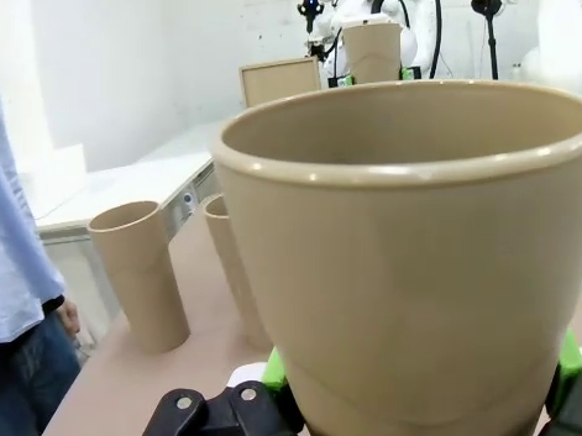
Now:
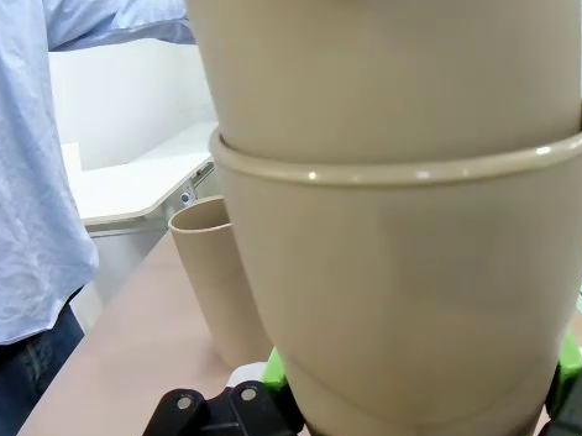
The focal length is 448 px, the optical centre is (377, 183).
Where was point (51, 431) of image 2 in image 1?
[83, 419]
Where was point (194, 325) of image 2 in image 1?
[218, 312]
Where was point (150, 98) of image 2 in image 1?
[148, 100]
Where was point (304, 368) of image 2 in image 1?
on the gripper
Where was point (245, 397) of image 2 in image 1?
on the gripper
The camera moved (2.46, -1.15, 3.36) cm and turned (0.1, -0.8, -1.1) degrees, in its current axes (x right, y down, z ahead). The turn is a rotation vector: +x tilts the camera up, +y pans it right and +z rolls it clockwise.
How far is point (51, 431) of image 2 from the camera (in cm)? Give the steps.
Match in image 1: (83, 419)
Lens distortion: too large to triangulate
Estimated depth ≈ 30.3 cm
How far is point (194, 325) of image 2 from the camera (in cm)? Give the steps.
Match in image 1: (218, 312)
Lens distortion: too large to triangulate
Estimated depth ≈ 48.9 cm
